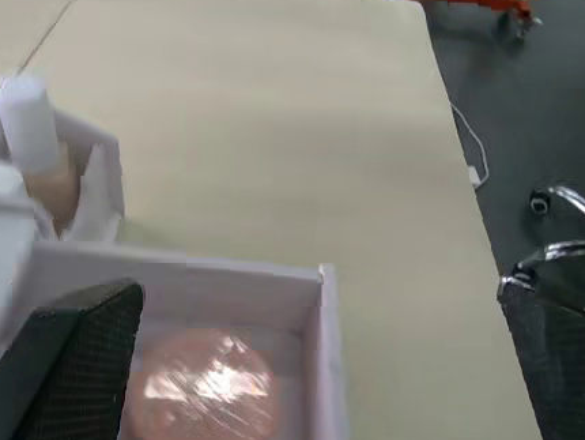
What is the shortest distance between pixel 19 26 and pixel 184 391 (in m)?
0.437

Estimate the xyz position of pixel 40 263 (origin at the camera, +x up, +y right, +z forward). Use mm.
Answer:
(-16, -93, 194)

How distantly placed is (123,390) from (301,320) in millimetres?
139

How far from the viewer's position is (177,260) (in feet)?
0.664

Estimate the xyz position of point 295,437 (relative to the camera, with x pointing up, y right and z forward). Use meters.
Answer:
(-0.081, 0.001, 0.196)

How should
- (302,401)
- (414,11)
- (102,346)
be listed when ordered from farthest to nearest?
(414,11)
(302,401)
(102,346)

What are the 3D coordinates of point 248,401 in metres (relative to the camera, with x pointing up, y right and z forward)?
(-0.064, -0.016, 0.188)

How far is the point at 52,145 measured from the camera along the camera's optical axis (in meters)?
0.264

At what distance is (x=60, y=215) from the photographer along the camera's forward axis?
27.6 centimetres

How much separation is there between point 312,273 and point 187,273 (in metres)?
0.049

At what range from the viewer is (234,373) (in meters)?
0.194

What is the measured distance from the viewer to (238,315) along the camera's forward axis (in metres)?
0.219

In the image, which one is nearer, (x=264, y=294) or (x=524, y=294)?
(x=524, y=294)

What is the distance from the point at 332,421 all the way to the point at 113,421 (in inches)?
4.01

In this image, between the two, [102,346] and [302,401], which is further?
[302,401]

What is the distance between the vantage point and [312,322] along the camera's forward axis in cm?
21.2

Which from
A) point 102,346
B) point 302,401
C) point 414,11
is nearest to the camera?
point 102,346

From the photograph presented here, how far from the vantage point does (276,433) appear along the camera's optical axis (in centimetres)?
19.6

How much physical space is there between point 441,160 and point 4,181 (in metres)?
0.322

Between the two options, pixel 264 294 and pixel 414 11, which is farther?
pixel 414 11

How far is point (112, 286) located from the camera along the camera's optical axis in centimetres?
9.1

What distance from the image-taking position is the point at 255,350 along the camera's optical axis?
20.1 centimetres
